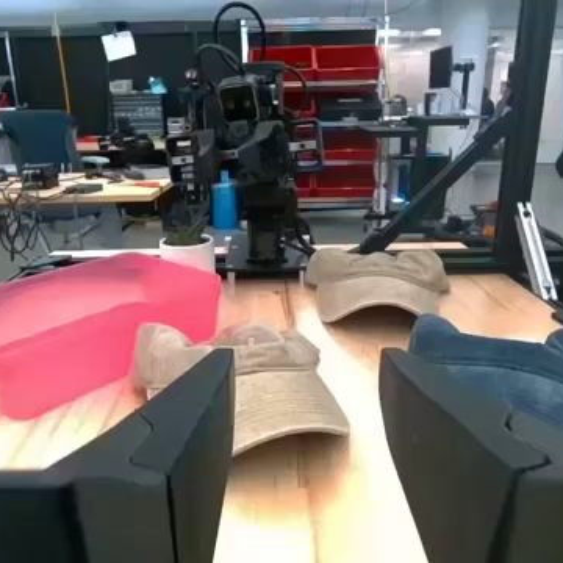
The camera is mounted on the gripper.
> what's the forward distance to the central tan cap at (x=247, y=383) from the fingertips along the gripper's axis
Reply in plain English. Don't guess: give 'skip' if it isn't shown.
About 24.5 cm.
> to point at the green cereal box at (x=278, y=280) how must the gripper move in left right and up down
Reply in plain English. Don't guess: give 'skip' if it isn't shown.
skip
